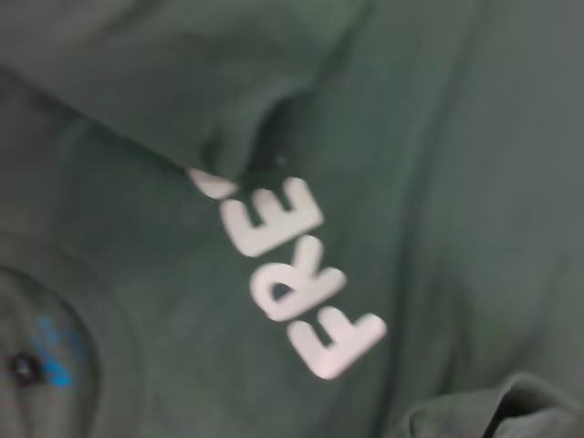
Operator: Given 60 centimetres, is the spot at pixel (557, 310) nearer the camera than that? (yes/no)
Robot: yes
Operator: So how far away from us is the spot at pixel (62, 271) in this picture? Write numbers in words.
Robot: thirty-one centimetres
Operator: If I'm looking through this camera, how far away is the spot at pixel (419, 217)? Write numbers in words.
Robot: thirty-four centimetres
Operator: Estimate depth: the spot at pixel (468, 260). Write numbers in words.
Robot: thirty-three centimetres
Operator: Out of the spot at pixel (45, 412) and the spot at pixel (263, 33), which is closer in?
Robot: the spot at pixel (45, 412)
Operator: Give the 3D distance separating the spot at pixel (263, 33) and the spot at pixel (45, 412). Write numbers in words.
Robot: twenty-six centimetres
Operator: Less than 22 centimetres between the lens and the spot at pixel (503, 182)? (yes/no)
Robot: no
